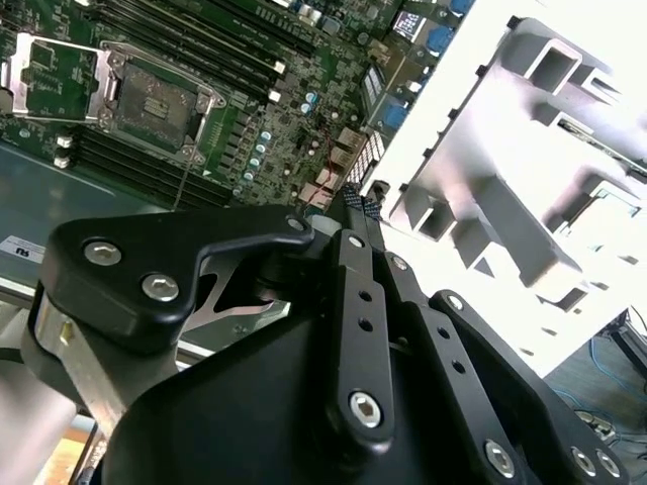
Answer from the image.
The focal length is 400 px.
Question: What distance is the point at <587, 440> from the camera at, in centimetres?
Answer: 8.2 cm

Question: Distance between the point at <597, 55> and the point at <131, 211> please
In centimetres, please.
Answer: 41.0 cm

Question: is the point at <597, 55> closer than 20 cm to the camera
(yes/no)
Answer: No

